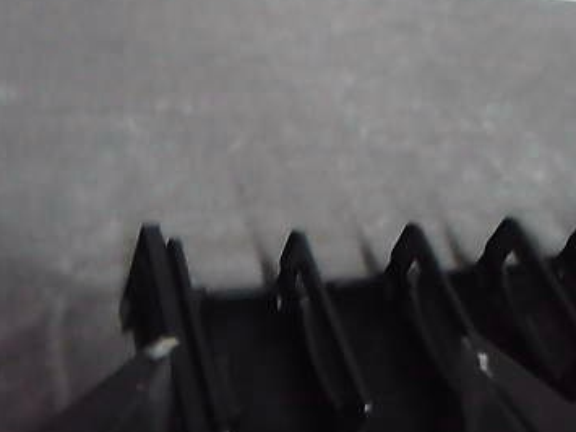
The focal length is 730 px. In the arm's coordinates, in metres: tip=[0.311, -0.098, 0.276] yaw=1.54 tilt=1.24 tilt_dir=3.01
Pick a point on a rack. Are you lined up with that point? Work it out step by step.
Rack: pixel (435, 348)
Spot straight below the gripper: below the picture
Offset right in the picture ≈ 0.129 m
Offset up in the picture ≈ 0.182 m
Picture right, in the arm's axes = (cos(yaw), sin(yaw)) = (cos(1.54), sin(1.54)) = (0.031, 1.000)
Picture up, in the arm's axes = (-sin(yaw), cos(yaw)) = (-1.000, 0.031)
Move = offset right × picture right + offset up × picture up = 0.129 × (0.031, 1.000) + 0.182 × (-1.000, 0.031) = (-0.178, 0.135) m
Target = tip + move = (0.311, -0.098) + (-0.178, 0.135) = (0.133, 0.037) m
Distance to move = √((-0.178)² + 0.135²) = 0.223 m
Lined up (within 0.02 m)? 0.223 ≥ 0.02, so no
